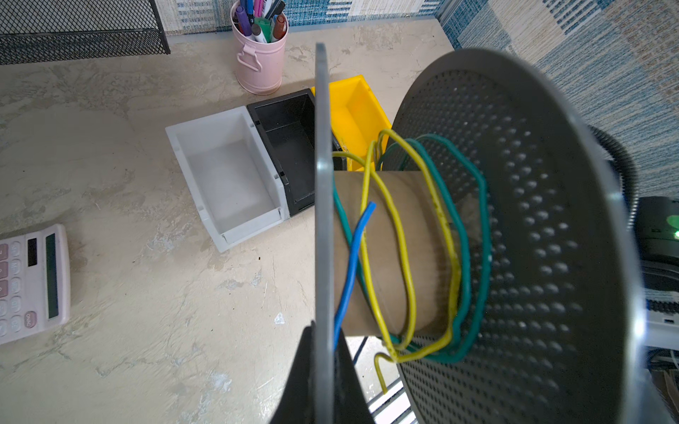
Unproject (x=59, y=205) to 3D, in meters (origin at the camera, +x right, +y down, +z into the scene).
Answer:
(-0.392, 0.002, 0.348)

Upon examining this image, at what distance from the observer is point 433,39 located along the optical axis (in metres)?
0.706

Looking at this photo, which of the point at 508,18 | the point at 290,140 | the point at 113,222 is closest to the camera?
the point at 113,222

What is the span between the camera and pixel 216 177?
41.9 cm

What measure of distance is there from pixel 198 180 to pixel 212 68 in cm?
22.6

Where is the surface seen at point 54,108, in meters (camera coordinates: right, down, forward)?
(-0.436, -0.145, 0.381)

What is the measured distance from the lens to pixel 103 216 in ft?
1.182

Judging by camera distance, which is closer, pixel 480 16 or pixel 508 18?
pixel 508 18

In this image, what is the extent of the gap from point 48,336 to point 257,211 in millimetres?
306

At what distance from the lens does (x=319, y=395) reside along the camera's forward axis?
0.058m

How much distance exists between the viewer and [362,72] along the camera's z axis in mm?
589

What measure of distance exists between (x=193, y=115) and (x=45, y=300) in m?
0.322

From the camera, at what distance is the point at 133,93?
42.2 cm

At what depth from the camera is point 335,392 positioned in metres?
0.065

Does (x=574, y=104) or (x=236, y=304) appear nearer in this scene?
(x=236, y=304)

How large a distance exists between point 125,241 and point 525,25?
38.81 inches

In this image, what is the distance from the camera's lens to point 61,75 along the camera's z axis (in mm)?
397

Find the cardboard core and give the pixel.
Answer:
(393, 250)
